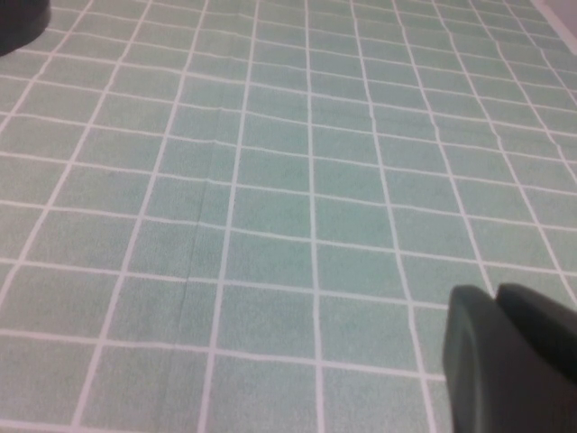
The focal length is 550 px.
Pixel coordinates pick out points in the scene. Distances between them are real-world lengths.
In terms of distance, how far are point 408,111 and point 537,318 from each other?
356 mm

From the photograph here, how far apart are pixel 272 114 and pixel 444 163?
129 millimetres

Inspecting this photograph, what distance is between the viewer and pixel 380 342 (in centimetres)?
27.1

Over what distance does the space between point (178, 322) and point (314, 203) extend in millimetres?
120

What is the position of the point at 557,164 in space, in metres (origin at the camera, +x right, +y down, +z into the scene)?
(0.202, -0.047, 0.412)

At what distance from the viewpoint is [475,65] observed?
509 millimetres

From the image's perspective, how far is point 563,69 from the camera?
0.53m

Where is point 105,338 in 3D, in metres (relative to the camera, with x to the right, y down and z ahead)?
(-0.082, 0.050, 0.248)

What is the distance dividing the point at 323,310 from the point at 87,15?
33.7cm

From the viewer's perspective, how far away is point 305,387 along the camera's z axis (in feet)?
0.81

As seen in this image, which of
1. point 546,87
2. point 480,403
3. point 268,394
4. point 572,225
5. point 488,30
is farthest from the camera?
point 488,30

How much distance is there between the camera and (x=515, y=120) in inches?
17.68

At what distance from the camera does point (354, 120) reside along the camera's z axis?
41.3cm

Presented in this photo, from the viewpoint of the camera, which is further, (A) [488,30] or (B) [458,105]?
(A) [488,30]

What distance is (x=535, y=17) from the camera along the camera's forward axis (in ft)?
2.03

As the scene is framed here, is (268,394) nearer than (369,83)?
Yes

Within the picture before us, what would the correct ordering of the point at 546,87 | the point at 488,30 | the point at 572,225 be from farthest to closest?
the point at 488,30, the point at 546,87, the point at 572,225

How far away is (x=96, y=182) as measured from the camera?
12.59 inches

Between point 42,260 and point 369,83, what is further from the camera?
point 369,83

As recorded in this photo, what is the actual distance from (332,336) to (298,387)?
33mm

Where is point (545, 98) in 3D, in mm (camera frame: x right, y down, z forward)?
(227, -114, 484)

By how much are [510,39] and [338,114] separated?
26.3 centimetres

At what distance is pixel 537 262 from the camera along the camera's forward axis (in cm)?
33.1
